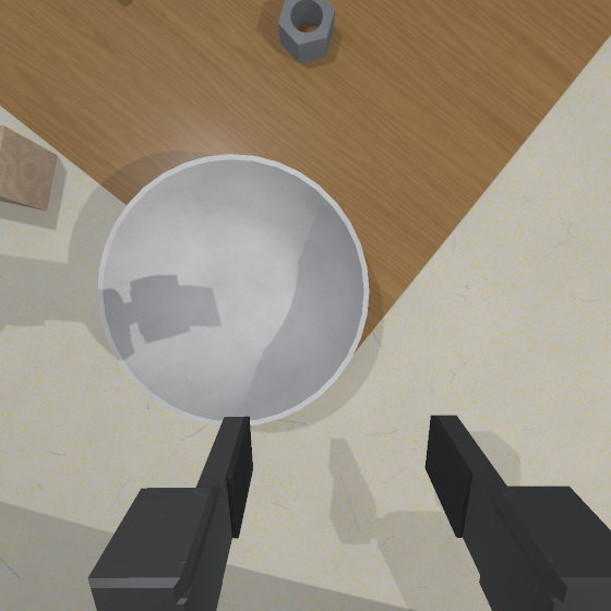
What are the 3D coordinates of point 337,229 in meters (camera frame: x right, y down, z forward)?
(0.019, -0.044, 0.192)

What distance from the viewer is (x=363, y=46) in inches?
8.82

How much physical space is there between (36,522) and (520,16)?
490mm

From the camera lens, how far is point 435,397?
232 millimetres

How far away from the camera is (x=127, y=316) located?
19.9 centimetres

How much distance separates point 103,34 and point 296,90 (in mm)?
138

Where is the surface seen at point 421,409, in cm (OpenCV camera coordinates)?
(8.2, 7.4, 23.3)

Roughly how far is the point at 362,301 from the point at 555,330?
0.494 ft

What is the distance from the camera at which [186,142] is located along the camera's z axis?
22.8cm

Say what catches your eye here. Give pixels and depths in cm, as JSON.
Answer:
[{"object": "bowl", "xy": [232, 289], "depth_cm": 22.6}, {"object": "nut", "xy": [307, 42], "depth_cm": 20.8}]

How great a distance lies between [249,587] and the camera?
23.9 centimetres

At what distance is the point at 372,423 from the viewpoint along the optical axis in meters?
0.234

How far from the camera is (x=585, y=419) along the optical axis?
0.231 m

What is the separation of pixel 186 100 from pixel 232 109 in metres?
0.033

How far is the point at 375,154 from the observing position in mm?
226
